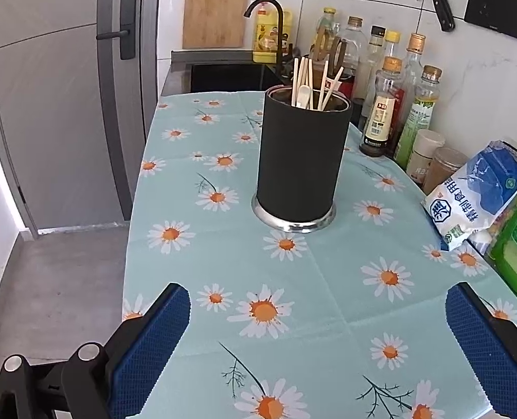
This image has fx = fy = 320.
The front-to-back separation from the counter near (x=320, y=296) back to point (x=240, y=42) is 85.2 cm.
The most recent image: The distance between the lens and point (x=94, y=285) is 135.5 cm.
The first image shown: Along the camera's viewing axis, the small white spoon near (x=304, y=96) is 38.9 cm out.
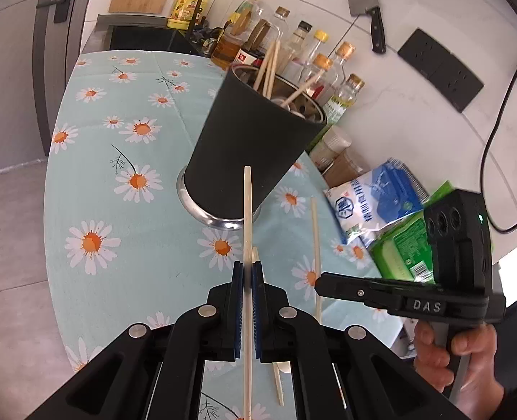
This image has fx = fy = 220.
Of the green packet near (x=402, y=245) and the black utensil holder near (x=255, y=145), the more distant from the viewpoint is the green packet.
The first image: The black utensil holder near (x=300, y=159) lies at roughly 35.4 cm from the camera.
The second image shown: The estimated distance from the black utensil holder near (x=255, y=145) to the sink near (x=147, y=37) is 96.9 cm.
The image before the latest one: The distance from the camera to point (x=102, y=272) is 141.8 cm.
